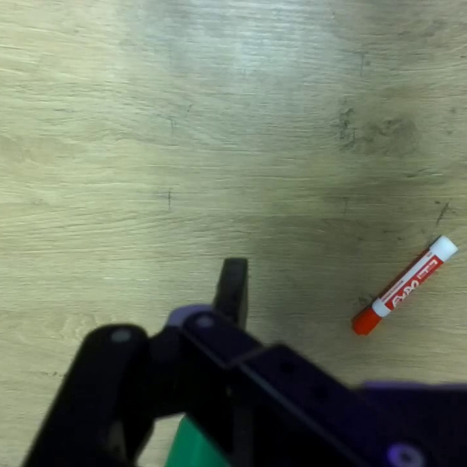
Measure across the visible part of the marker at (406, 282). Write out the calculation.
Real span ≈ 12.1 cm
Opposite edges: (354, 331), (451, 241)
Span in the image = √((451 − 354)² + (331 − 241)²) = 132 px
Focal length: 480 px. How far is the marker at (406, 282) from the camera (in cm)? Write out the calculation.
Distance = focal length × real span ÷ span in the image = 480 × 12.1 ÷ 132 = 44.0 cm
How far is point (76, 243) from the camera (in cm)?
42.2
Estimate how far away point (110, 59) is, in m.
0.370
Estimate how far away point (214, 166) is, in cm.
40.0
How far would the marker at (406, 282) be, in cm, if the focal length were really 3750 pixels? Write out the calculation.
Distance = focal length × real span ÷ span in the image = 3750 × 12.1 ÷ 132 = 343.8 cm
